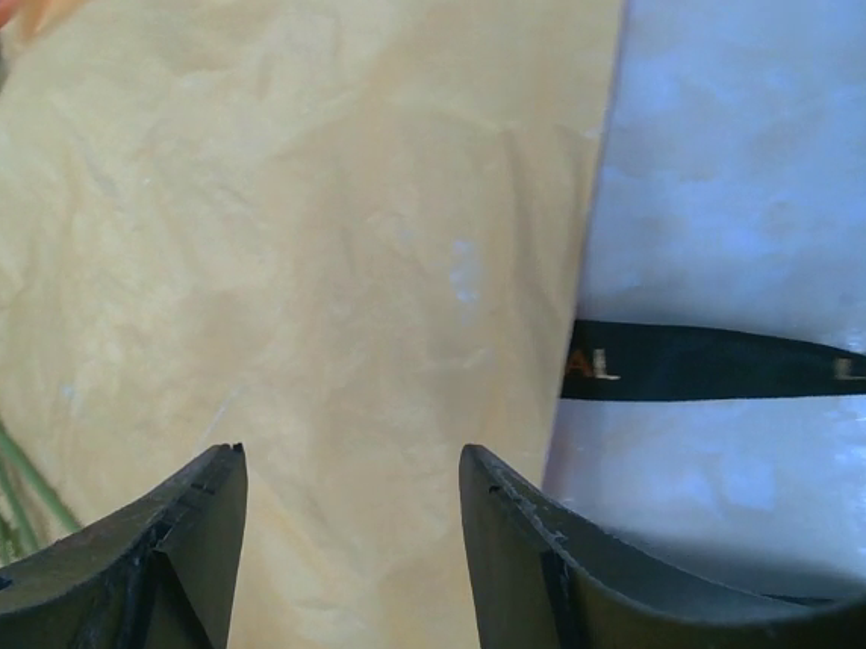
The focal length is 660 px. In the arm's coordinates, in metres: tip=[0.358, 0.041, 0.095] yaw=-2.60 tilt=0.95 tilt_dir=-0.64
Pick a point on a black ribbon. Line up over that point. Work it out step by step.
Black ribbon: at (635, 362)
Going straight down, the gripper lands at: (459, 426)
Error right in the image ≈ 0.054 m
Error up in the image ≈ 0.022 m
Image right, in the arm's axes = (cos(yaw), sin(yaw)) = (cos(-2.60), sin(-2.60)) = (-0.857, -0.516)
Image up, in the arm's axes = (-sin(yaw), cos(yaw)) = (0.516, -0.857)
Move = error right · image right + error up · image up = 0.054 · (-0.857, -0.516) + 0.022 · (0.516, -0.857) = (-0.035, -0.047) m
Target = tip + move = (0.358, 0.041) + (-0.035, -0.047) = (0.323, -0.006) m
Length of the move = √((-0.035)² + (-0.047)²) = 0.059 m
Already lined up (within 0.02 m)? 0.059 ≥ 0.02, so no
